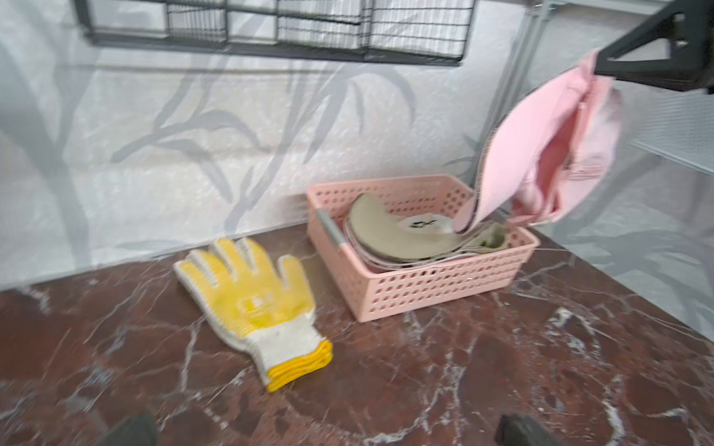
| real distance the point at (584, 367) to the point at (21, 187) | 0.708 meters |
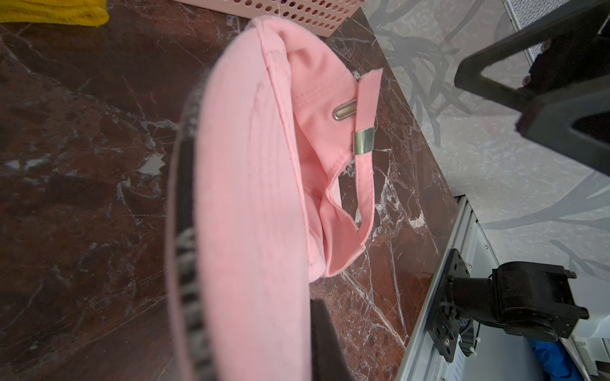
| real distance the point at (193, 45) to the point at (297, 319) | 0.269 meters |
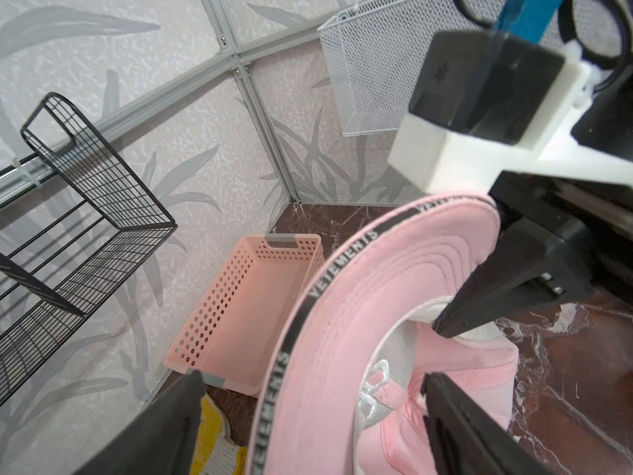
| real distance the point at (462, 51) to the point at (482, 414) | 0.096 meters |
